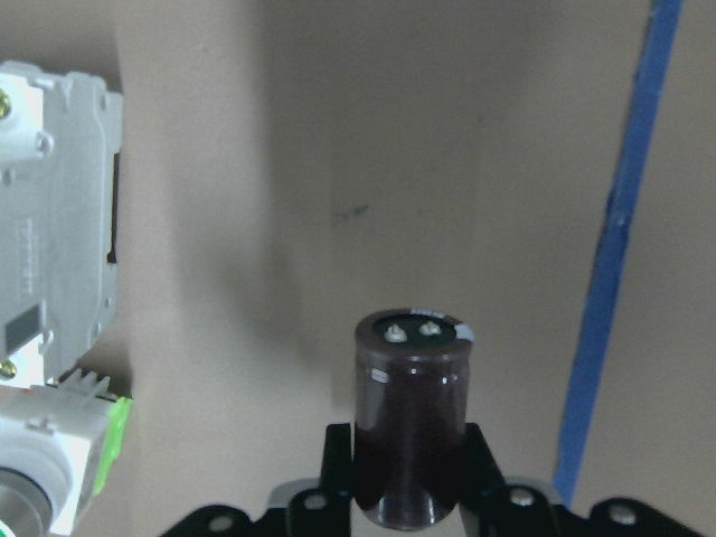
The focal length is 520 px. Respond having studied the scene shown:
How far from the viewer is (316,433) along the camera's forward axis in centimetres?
18.8

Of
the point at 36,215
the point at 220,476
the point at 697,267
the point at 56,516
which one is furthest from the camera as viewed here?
the point at 220,476

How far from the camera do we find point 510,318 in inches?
6.93

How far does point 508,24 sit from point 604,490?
17.1 cm

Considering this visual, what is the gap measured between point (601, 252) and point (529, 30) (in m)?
0.073

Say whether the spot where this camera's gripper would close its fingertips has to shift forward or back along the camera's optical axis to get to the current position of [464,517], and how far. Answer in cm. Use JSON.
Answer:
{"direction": "back", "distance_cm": 2.2}

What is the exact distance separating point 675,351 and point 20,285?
199 mm

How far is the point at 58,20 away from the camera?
14.6 cm

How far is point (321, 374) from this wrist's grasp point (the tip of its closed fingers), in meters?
0.039

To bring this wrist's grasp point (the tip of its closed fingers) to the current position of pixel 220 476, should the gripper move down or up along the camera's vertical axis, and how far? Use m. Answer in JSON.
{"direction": "down", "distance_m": 0.019}

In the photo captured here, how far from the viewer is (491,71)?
152 mm

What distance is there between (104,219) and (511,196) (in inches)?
4.88

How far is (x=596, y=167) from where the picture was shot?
0.161m

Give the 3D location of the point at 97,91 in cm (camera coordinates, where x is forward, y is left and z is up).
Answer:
(13.6, 7.0, 4.7)

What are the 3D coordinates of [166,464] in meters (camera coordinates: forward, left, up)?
(0.191, 0.073, -0.073)

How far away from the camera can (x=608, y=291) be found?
0.174 m

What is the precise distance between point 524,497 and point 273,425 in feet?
0.330

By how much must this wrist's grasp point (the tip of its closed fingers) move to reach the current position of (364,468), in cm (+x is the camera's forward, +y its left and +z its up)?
(-1.9, 1.1, 0.4)

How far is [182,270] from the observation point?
16.8 cm

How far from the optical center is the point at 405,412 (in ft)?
0.433

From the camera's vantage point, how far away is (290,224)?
0.165 m

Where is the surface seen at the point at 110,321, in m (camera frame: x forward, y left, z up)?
(0.169, 0.083, -0.018)

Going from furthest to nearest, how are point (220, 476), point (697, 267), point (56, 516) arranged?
point (220, 476)
point (697, 267)
point (56, 516)

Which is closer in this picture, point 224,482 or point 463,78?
point 463,78

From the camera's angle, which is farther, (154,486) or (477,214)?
(154,486)

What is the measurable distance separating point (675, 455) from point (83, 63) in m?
0.242
